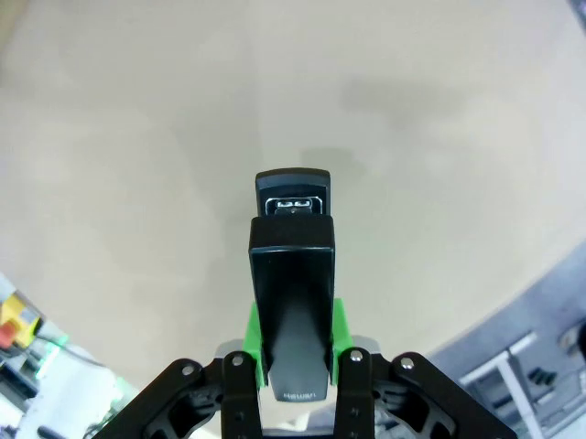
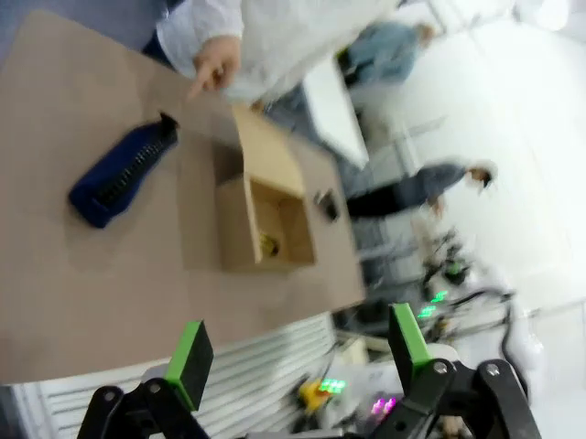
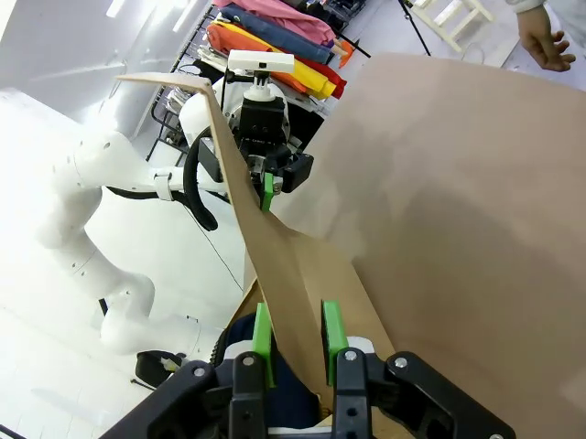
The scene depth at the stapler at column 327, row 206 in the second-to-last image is 1125 millimeters.
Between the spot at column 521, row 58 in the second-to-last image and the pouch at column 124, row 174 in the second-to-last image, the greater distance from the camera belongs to the spot at column 521, row 58 in the second-to-last image.
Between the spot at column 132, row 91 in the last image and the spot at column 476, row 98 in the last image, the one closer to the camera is the spot at column 476, row 98 in the last image.
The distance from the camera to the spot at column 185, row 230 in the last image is 1817 millimeters.
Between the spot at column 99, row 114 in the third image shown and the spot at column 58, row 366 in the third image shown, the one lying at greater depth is the spot at column 99, row 114 in the third image shown.
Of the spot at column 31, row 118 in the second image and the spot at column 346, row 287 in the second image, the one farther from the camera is the spot at column 346, row 287 in the second image.
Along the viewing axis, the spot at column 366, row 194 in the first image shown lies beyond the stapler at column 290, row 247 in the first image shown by 127 millimeters.
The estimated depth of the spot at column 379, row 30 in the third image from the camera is 3571 millimeters.
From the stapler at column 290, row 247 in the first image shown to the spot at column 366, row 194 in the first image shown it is 140 millimeters.
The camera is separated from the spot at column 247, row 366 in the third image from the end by 101 millimeters.
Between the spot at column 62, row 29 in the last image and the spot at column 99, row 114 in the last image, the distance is 1811 millimeters.
